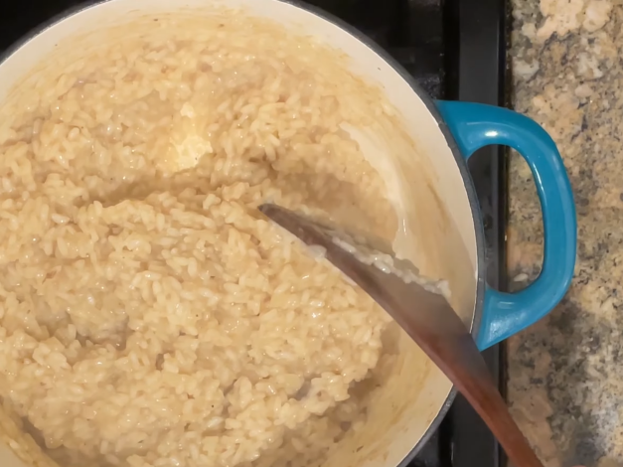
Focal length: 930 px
Can you tell how far the teal pot handle at (550,200) is from the camera?
A. 71.2 cm B. 41.9 cm
B.
